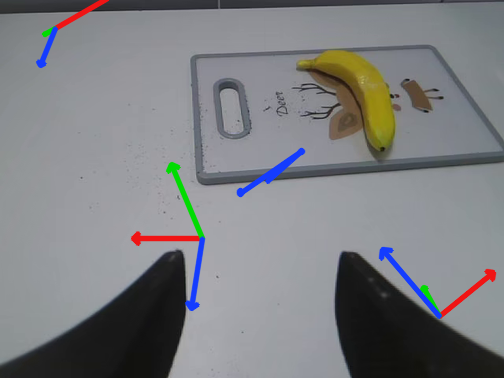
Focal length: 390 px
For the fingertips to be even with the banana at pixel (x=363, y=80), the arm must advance 38 cm.
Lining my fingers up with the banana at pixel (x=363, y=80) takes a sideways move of 13 cm right.
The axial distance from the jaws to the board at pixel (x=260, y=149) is 32 cm.
